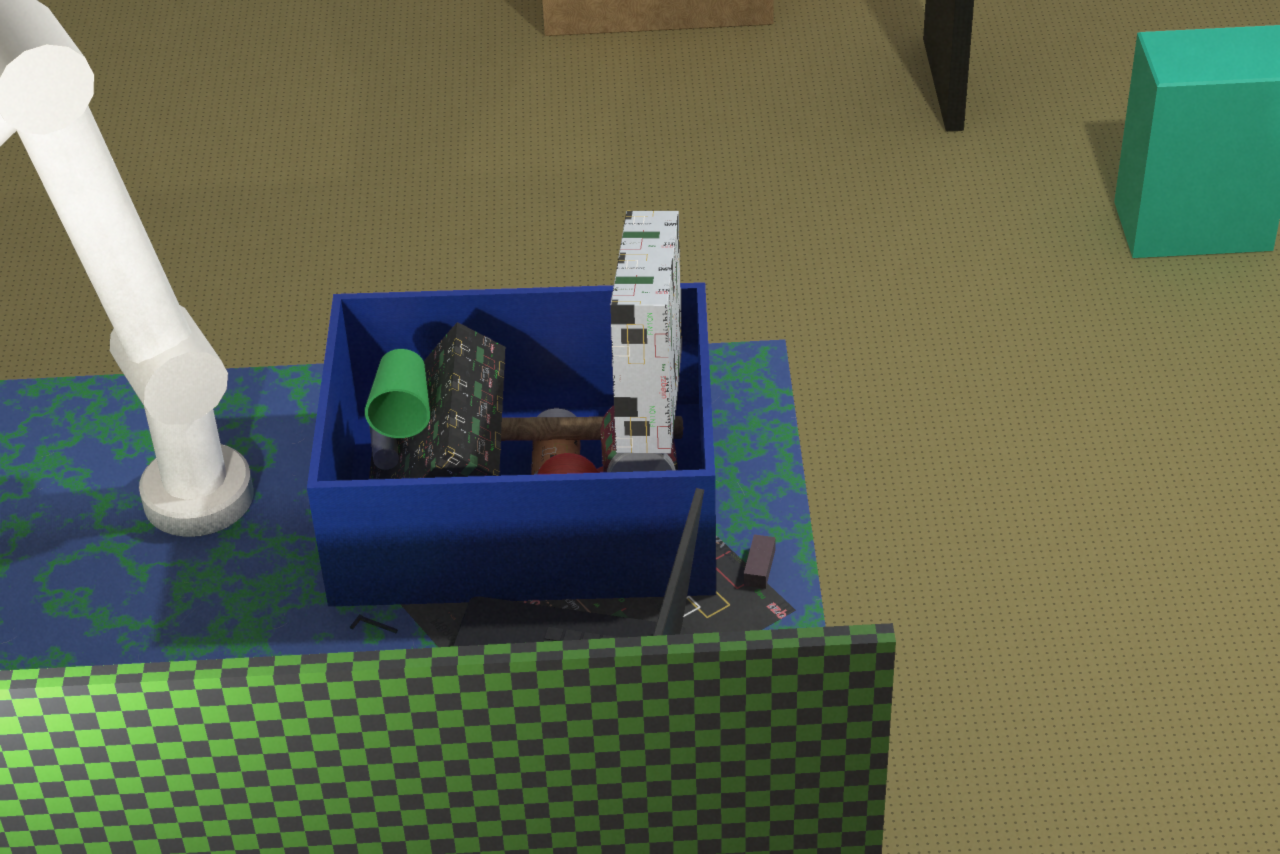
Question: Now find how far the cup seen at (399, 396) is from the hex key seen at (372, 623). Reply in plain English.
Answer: 0.24 metres or so.

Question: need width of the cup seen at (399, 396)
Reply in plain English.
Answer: Around 0.06 metres, I'd say.

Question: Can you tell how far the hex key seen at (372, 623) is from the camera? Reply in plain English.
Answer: The camera is 2.34 metres from the hex key seen at (372, 623).

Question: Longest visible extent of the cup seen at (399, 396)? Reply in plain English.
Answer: I'd put the cup seen at (399, 396) at 0.09 metres.

